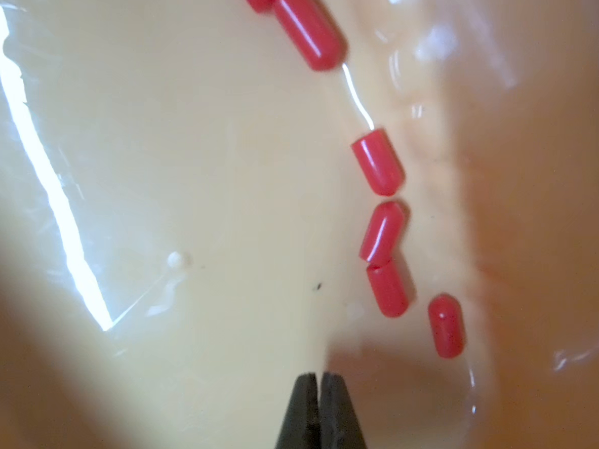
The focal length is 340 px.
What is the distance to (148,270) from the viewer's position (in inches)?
4.06

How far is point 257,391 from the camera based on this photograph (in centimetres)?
11.2

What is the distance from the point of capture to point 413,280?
10.9cm

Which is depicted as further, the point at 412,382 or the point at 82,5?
the point at 412,382

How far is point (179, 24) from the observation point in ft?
0.299

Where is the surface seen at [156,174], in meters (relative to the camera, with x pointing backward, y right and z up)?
(-0.098, -0.039, 0.013)

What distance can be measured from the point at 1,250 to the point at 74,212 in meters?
0.021

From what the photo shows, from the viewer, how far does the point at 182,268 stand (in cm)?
10.4

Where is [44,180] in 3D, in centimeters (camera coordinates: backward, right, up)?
(-9.7, -6.7, 1.1)

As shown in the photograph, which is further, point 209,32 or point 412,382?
point 412,382

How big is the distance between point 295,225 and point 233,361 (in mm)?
44

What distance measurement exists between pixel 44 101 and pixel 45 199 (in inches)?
0.94

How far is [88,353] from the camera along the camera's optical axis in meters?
0.108

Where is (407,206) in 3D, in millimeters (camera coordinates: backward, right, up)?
(-104, 34, 5)

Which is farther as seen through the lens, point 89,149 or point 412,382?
point 412,382

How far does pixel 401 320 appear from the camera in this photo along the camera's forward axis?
0.367 ft

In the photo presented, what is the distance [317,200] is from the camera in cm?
10.2

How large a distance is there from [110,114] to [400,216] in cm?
8.5

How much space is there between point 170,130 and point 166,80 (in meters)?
0.012

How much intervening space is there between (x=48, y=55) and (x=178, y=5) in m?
0.035

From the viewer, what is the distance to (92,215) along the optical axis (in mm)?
99
